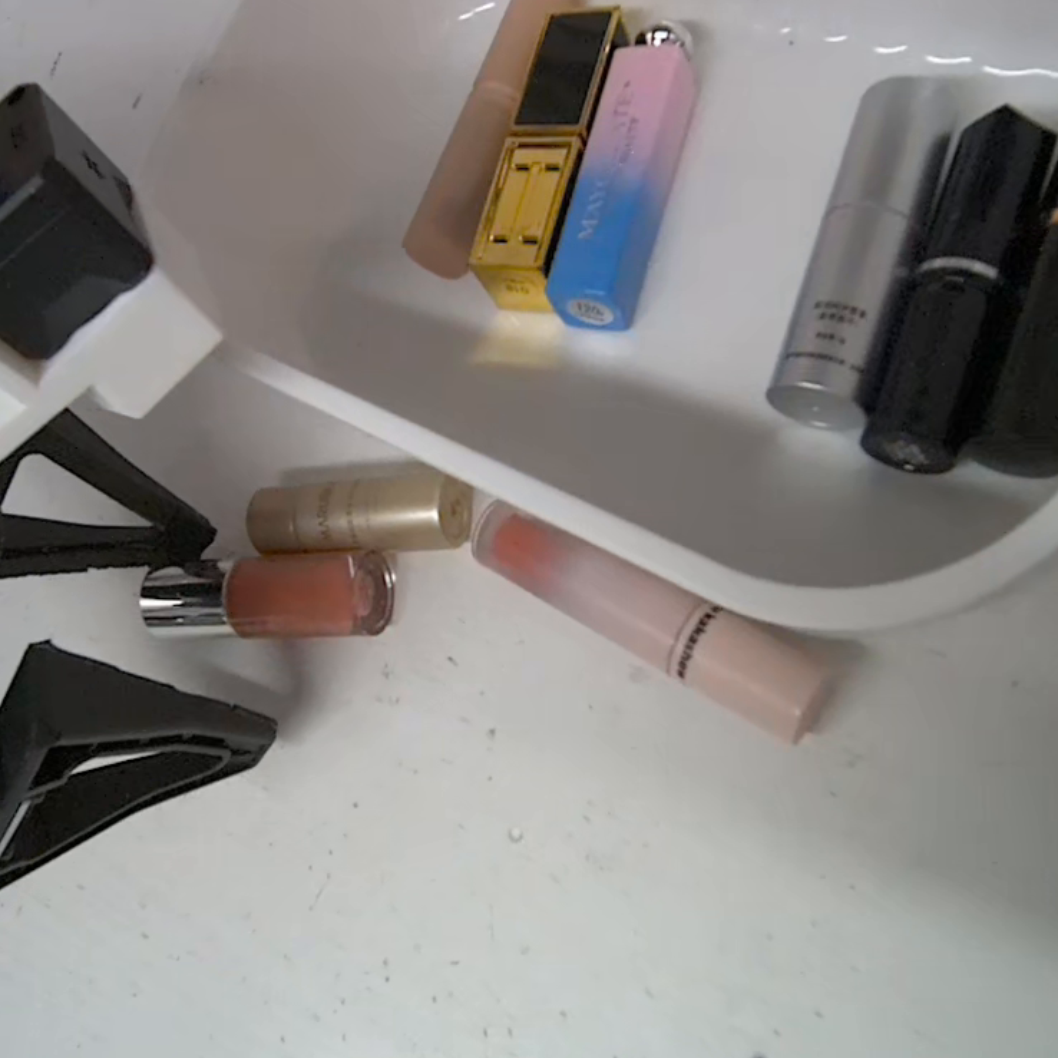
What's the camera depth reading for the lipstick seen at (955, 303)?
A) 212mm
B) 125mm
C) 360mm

A

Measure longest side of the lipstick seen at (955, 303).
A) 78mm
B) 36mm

A

